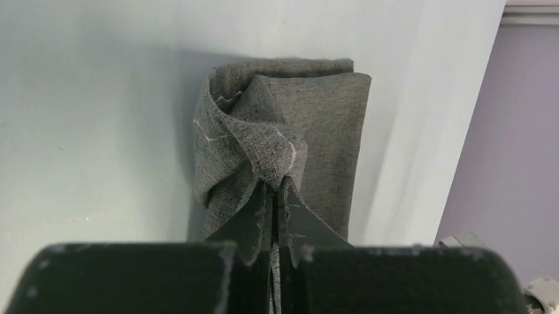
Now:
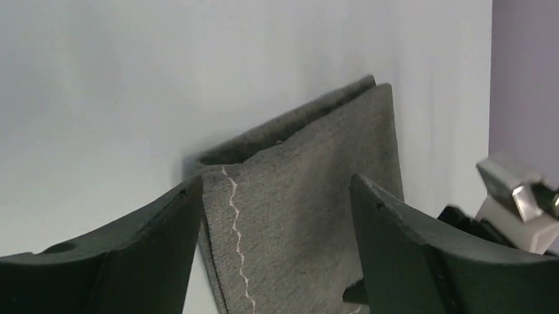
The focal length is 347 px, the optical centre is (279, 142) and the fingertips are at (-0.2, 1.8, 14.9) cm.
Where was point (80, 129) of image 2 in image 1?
out of view
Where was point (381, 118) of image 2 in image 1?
[348, 114]
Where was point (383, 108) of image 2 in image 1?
[354, 102]
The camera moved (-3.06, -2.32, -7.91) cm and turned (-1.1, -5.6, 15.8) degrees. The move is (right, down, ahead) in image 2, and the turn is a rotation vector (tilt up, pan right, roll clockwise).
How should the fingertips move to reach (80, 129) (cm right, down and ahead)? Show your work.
In image 1: out of view, so can't triangulate
Estimated depth: about 18.6 cm
Right of the camera = (x - centre x) * depth / focal length = (80 - 279) * 18.6 / 347 = -10.7 cm
Down from the camera = (y - centre y) * depth / focal length = (129 - 142) * 18.6 / 347 = -0.7 cm
From the fingertips = (right, down, depth) - fingertips = (-10.7, -0.7, 18.6) - (-0.2, 1.8, 14.9) = (-10.5, -2.5, 3.7) cm
Between the fingers? no
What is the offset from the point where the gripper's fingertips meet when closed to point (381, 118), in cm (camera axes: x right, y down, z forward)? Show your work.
In image 1: (348, 114)
Lens distortion: small
Corrected for the turn = (348, 114) rotated by (1.1, 5.6, -15.8) degrees = (372, 84)
Disparity in y = 84 - 118 = -34 px
Pixels from centre = 84 - 142 = -58 px
Depth = (focal length * move down - pixels from centre * move ahead) / disparity = (347 * (-2.32) - (-58) * (-7.91)) / (-34) = (-805.04 - 458.78) / (-34) = -1263.82 / (-34) = 37.2 cm
Right of the camera = (x - centre x) * depth / focal length = (381 - 279) * 37.2 / 347 = 10.9 cm
Down from the camera = (y - centre y) * depth / focal length = (118 - 142) * 37.2 / 347 = -2.6 cm
From the fingertips = (right, down, depth) - fingertips = (10.9, -2.6, 37.2) - (-0.2, 1.8, 14.9) = (11.1, -4.4, 22.3) cm
Between the fingers? no
